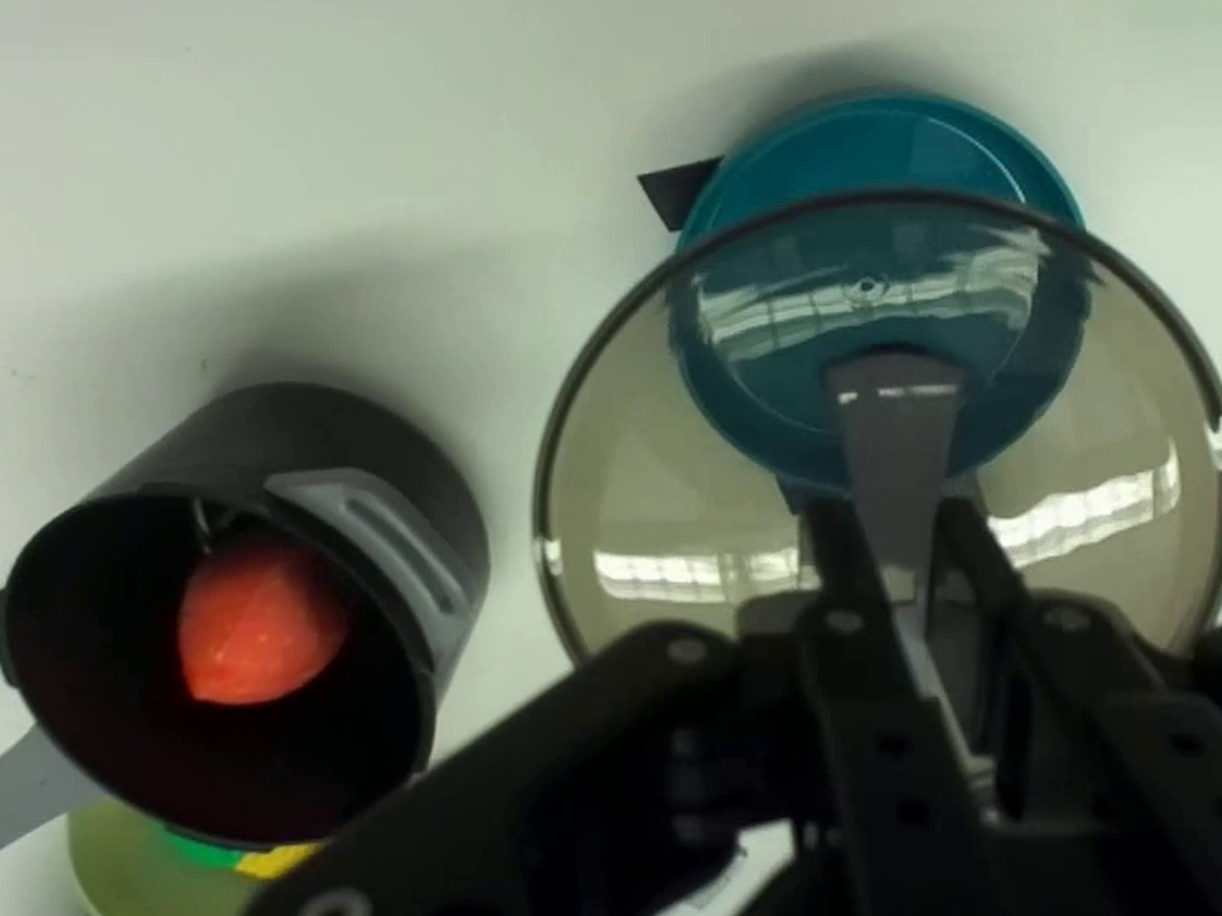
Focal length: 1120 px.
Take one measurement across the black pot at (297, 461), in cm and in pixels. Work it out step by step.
Real size ≈ 13.0 cm
Edge pixels: (169, 824), (305, 385)
Size in the image = √((305 - 169)² + (824 - 385)²) = 460 px
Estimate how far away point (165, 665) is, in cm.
34.4
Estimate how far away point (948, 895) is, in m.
0.078
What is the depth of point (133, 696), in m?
0.330
